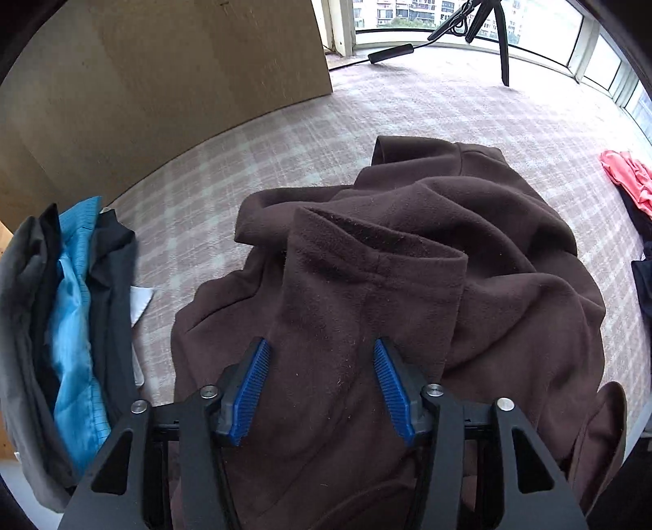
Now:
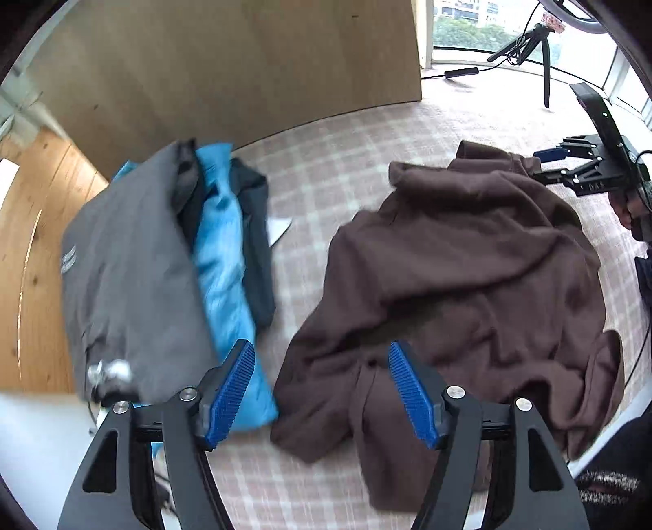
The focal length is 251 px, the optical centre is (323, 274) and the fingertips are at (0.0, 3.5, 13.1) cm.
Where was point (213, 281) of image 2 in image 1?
[59, 389]
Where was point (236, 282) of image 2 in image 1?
[84, 386]
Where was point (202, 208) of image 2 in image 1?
[56, 292]
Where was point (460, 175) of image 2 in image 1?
[367, 196]
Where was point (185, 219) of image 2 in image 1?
[35, 312]
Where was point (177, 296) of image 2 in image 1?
[14, 420]
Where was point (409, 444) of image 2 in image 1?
out of view
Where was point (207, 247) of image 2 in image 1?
[58, 343]
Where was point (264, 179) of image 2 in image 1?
[132, 236]
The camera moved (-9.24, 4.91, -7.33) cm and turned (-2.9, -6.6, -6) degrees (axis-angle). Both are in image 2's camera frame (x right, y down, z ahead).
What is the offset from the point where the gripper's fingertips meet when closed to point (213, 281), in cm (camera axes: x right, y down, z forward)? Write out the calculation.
Same point in image 1: (59, 389)
Lens distortion: too large to triangulate
Depth by eye ~ 18.5 cm
Right of the camera ~ -8.7 cm
Down from the camera ~ 0.5 cm
Offset = (right, down, depth) - fingertips = (-8.7, 0.5, 18.5) - (0.0, 3.5, 13.1) = (-8.7, -3.0, 5.4) cm
Is that point where the fingertips would close? no
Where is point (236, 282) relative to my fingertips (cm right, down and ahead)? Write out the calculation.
Same point in image 1: (84, 386)
Lens distortion: too large to triangulate
Depth by eye ~ 19.5 cm
Right of the camera ~ -7.1 cm
Down from the camera ~ 0.7 cm
Offset = (right, down, depth) - fingertips = (-7.1, 0.7, 19.5) - (0.0, 3.5, 13.1) = (-7.1, -2.8, 6.4) cm
Is that point where the fingertips would close? no
